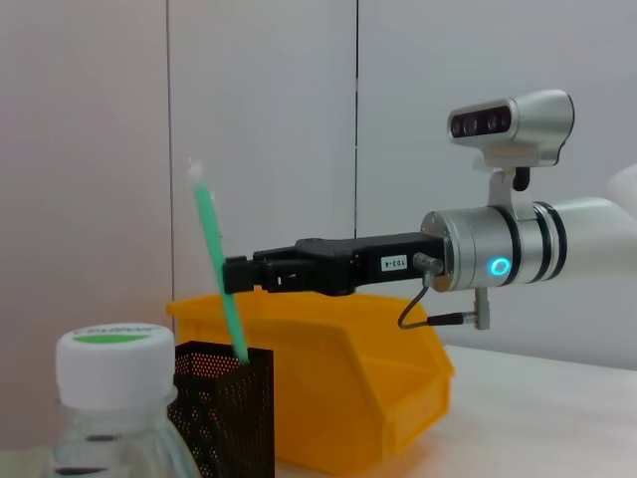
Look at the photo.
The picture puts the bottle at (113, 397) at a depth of 16.3 cm.
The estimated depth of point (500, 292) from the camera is 84.3 cm.
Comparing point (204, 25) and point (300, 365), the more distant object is point (204, 25).
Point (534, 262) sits 40.0 cm from the camera.
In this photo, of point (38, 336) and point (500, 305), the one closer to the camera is point (38, 336).
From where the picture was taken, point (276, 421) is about 48.5 cm away.
